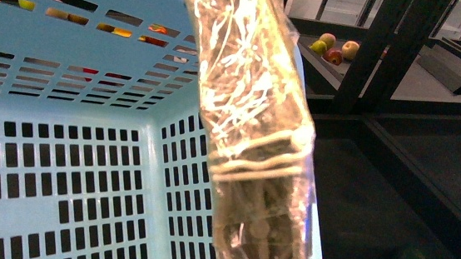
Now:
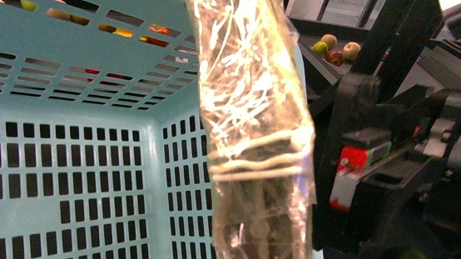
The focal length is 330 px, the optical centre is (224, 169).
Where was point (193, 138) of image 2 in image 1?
[192, 138]
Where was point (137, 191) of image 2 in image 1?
[136, 190]
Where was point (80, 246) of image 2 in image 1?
[78, 245]
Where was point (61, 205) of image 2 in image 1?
[60, 205]
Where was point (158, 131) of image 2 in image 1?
[157, 130]
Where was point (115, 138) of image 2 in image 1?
[114, 138]
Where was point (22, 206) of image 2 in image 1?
[21, 206]
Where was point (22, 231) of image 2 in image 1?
[21, 230]
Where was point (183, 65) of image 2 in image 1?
[182, 65]
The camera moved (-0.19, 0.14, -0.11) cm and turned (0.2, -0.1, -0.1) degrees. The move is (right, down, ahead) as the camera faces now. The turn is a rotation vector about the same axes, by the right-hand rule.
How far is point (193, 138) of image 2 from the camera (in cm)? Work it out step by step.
Same point in image 1: (192, 138)
Lens distortion: small
With the camera's turn undone = (192, 138) rotated by (-0.2, 0.1, 0.1) degrees = (193, 139)
Disparity in y = 139 - 138 = 1 px, too small to triangulate
Depth by eye ≈ 32.3 cm
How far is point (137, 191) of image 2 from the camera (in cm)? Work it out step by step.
Same point in image 1: (136, 190)
Lens distortion: small
With the camera's turn undone = (136, 190) rotated by (-0.2, 0.1, 0.1) degrees = (137, 191)
Disparity in x = 137 - 137 = 0 px, too small to triangulate
Depth by eye ≈ 35.0 cm
